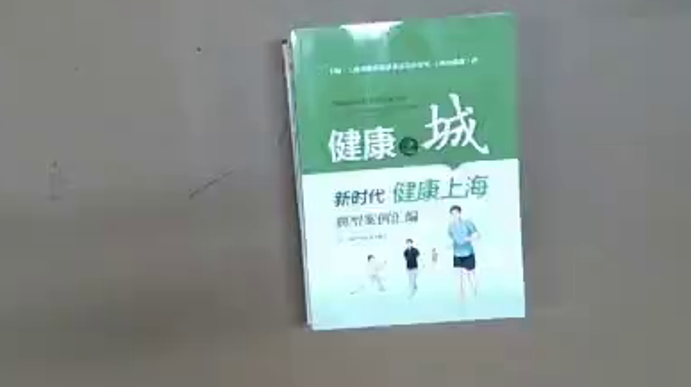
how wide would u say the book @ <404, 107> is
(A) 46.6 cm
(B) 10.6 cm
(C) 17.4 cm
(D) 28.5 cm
(C) 17.4 cm
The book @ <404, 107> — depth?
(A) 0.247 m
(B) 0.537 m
(B) 0.537 m
